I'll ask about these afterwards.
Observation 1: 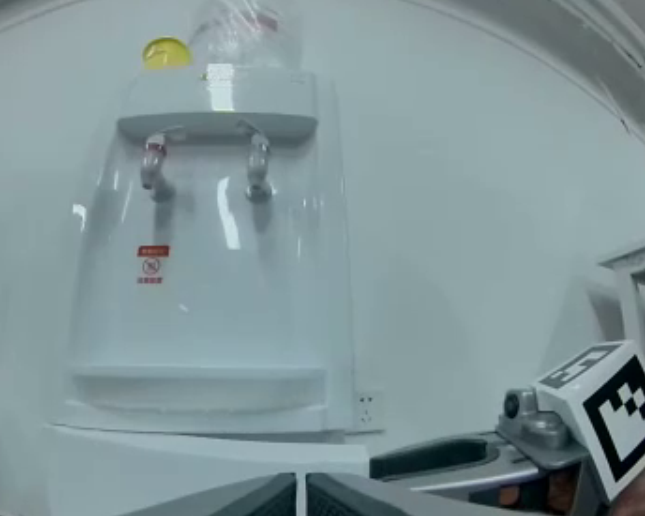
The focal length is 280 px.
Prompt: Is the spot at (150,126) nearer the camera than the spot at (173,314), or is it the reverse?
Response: the spot at (173,314)

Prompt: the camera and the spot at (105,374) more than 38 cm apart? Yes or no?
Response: no

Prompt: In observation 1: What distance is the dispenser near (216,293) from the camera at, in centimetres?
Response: roughly 26.9 cm

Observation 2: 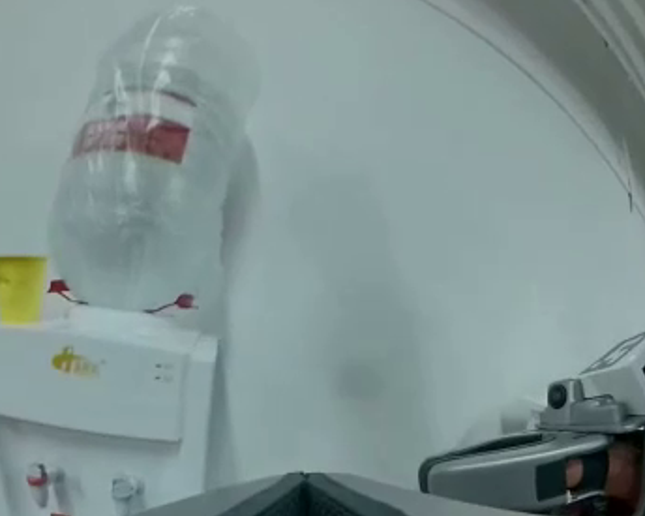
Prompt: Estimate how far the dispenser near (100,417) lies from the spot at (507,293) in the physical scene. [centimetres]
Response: roughly 104.9 cm

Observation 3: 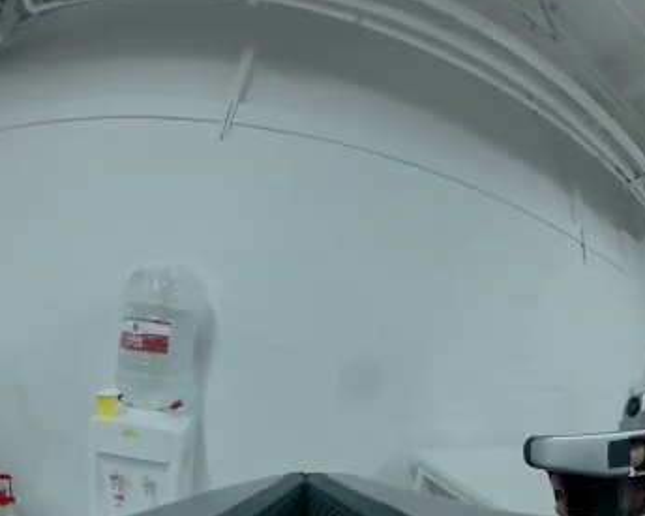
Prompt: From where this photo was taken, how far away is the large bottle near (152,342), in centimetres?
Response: roughly 73.7 cm

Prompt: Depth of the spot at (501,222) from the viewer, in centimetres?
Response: roughly 158.9 cm

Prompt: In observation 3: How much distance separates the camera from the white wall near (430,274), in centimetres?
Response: roughly 133.8 cm

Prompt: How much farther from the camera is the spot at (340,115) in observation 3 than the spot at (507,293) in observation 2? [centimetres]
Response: 67.1 cm

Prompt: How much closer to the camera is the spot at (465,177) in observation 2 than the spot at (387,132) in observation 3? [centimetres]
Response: 71.6 cm

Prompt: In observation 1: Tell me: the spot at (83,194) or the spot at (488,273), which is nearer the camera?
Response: the spot at (83,194)

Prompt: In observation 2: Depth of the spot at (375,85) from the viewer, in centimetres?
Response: roughly 77.9 cm

